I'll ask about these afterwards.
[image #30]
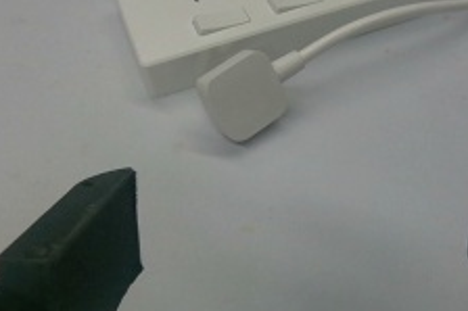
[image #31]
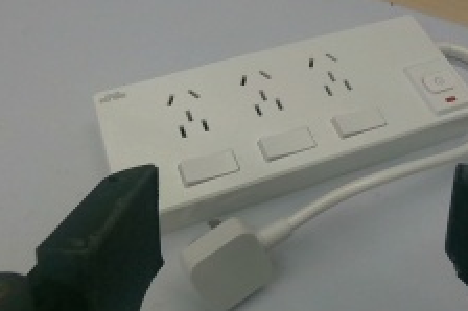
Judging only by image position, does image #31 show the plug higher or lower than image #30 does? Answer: lower
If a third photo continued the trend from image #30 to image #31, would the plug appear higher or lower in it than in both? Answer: lower
